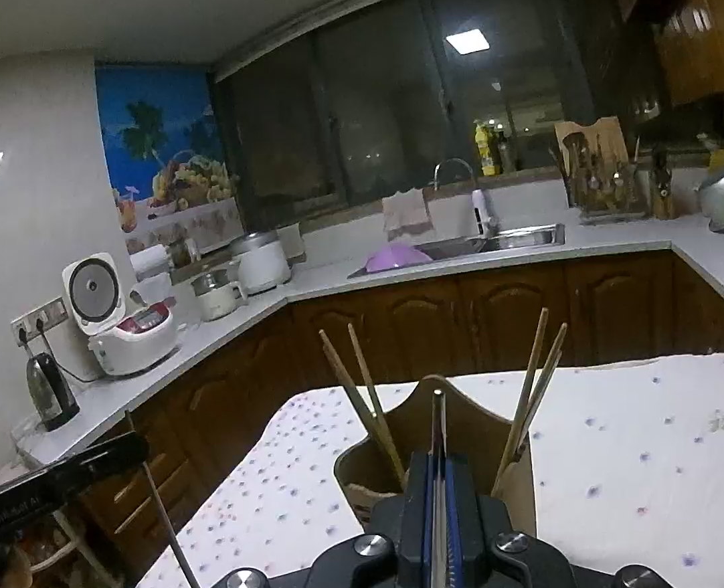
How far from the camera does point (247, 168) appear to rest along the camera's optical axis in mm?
2452

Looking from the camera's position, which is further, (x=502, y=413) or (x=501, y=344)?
(x=501, y=344)

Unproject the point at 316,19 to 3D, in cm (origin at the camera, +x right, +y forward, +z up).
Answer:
(-32.3, 192.9, 153.8)

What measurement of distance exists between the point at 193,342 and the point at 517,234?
129.9 cm

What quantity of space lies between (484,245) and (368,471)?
4.533ft

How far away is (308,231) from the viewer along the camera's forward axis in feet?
7.245

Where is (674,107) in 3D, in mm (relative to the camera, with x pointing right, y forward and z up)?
(1260, 1261, 878)

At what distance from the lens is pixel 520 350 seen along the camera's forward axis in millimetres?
1314

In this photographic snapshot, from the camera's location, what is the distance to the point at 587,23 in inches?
55.41

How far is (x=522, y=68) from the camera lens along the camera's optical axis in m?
1.632

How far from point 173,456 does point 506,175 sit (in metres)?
1.649

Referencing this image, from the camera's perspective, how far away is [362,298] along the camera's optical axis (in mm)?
1522

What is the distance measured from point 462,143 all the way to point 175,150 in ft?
5.028

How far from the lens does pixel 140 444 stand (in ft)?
0.654

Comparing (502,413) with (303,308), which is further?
(303,308)

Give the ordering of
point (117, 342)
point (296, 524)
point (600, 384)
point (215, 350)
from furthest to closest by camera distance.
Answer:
point (215, 350), point (117, 342), point (600, 384), point (296, 524)

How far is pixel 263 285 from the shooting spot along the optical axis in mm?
1898
